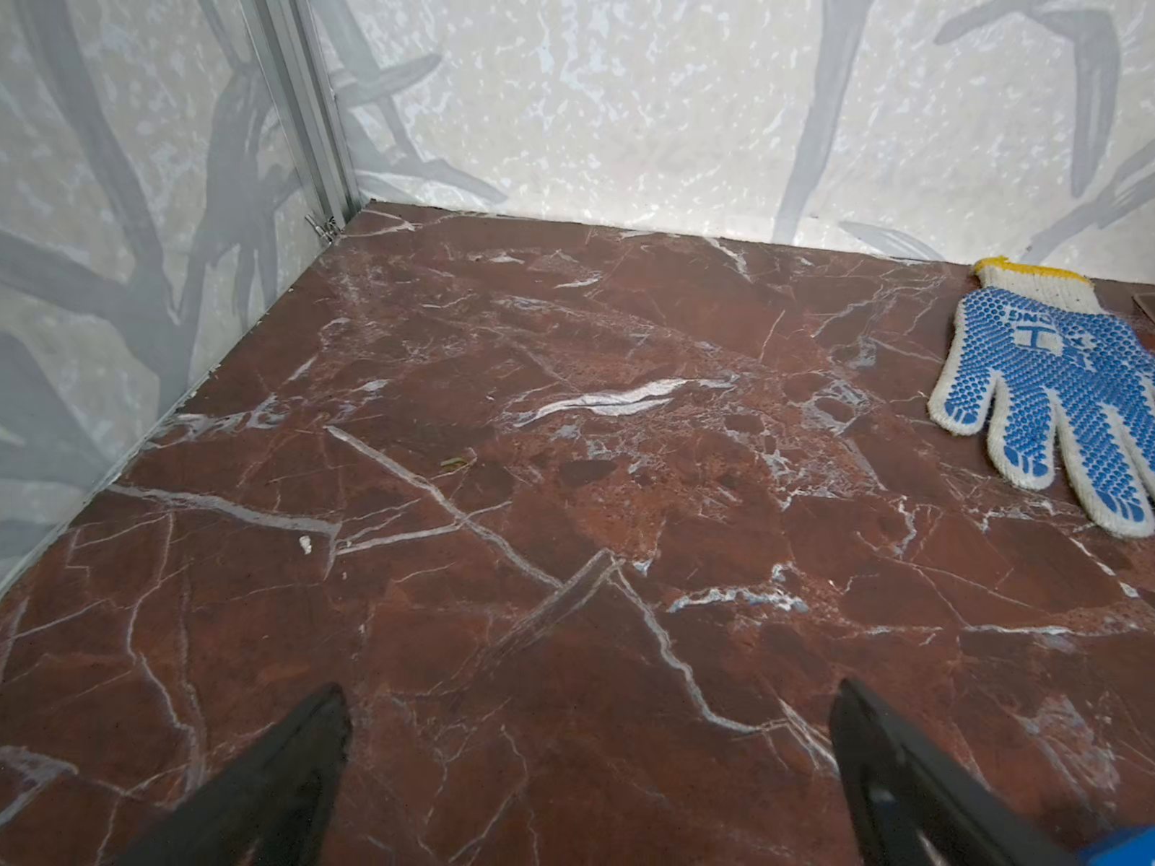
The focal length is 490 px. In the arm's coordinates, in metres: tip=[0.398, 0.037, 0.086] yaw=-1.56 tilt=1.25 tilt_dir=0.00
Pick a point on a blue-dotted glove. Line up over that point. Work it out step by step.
Blue-dotted glove: pixel (1043, 353)
Going straight down, the gripper lands at: (573, 799)
Error right in the picture ≈ 0.286 m
Error up in the picture ≈ 0.208 m
Picture right, in the arm's axes = (cos(yaw), sin(yaw)) = (cos(-1.56), sin(-1.56)) = (0.011, -1.000)
Picture up, in the arm's axes = (-sin(yaw), cos(yaw)) = (1.000, 0.011)
Move = error right × picture right + error up × picture up = 0.286 × (0.011, -1.000) + 0.208 × (1.000, 0.011) = (0.211, -0.284) m
Goal = tip + move = (0.398, 0.037) + (0.211, -0.284) = (0.609, -0.247) m
Distance to move = √(0.211² + (-0.284)²) = 0.354 m
Lined up already (within 0.02 m)? 0.354 ≥ 0.02, so no
